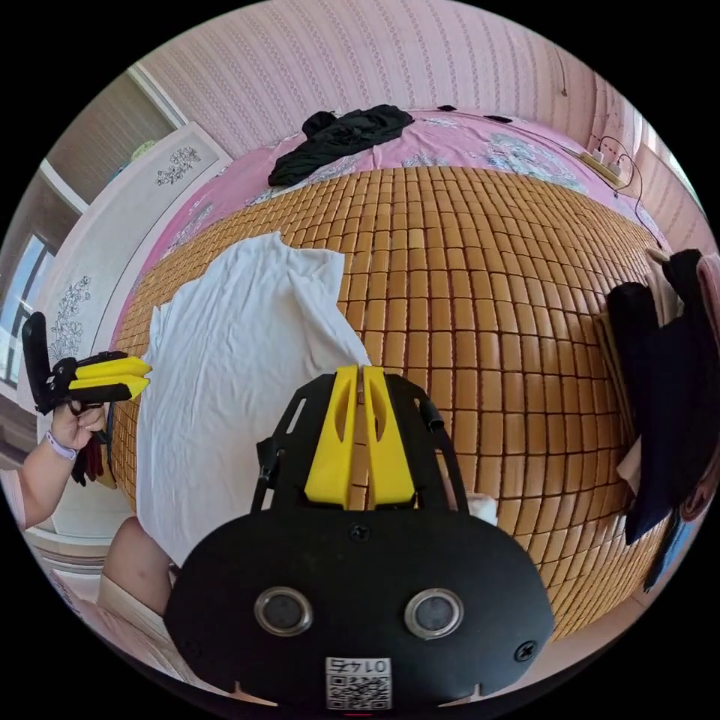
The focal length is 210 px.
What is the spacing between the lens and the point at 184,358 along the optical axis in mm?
281

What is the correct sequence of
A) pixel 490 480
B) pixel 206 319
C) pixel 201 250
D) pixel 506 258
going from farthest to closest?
pixel 201 250
pixel 206 319
pixel 506 258
pixel 490 480

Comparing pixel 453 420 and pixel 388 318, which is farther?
pixel 388 318

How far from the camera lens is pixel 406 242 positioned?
0.759ft

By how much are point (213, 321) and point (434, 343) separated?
12.73 inches

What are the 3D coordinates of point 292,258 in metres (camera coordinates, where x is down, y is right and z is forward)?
(-0.156, -0.099, 0.269)

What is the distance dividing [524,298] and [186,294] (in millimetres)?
553

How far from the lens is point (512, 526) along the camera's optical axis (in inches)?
4.73

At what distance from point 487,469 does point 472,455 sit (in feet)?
0.061

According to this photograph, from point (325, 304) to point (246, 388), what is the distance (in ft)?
0.449

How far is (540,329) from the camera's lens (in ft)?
0.535

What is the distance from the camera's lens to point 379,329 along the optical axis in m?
0.209

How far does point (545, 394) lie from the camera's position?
147mm

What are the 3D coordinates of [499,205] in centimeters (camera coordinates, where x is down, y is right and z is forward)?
(-24.4, 20.9, 21.8)

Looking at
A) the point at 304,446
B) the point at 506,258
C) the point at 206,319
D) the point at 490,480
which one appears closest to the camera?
the point at 304,446

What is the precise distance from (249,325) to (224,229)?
0.379 m

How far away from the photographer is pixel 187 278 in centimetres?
37.2

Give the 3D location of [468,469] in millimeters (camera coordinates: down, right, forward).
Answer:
(83, 88, 148)

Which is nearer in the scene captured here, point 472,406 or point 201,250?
point 472,406

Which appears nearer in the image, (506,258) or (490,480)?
(490,480)

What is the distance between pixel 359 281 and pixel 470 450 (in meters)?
0.207

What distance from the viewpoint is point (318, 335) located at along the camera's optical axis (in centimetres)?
21.8

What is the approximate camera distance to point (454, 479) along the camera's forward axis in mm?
61
